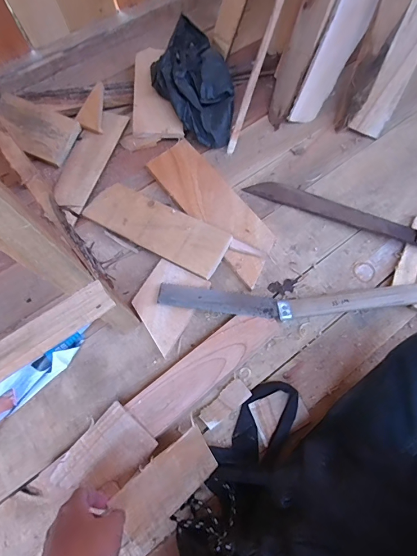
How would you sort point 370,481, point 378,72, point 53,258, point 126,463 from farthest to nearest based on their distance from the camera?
point 378,72
point 126,463
point 370,481
point 53,258

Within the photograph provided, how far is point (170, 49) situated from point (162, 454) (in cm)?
70.8

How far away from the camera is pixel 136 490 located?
0.429 meters

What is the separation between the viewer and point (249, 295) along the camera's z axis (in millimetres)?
580

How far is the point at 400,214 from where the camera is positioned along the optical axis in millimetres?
659

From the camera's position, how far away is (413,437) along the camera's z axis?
1.241 feet

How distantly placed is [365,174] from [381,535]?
22.71 inches

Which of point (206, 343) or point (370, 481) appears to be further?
point (206, 343)

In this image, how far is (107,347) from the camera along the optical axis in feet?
1.838

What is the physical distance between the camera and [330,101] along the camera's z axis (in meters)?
0.740

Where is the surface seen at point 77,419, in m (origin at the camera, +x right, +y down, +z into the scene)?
(-0.189, 0.205, 0.521)

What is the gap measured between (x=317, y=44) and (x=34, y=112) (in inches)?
20.69

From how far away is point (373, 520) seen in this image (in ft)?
1.172

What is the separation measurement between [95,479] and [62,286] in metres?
0.265

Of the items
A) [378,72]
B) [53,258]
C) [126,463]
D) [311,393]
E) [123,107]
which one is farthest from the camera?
[123,107]

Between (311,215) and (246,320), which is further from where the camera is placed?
(311,215)

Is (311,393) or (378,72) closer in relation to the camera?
(311,393)

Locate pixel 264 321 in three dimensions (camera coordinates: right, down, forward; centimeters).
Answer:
(8.5, 6.6, 55.0)

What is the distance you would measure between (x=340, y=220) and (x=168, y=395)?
41.7 centimetres

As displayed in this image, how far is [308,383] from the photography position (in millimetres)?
546

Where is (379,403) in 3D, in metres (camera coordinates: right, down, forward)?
(0.197, 0.144, 0.415)

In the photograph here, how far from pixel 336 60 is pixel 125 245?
516mm

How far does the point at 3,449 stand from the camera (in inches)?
19.86
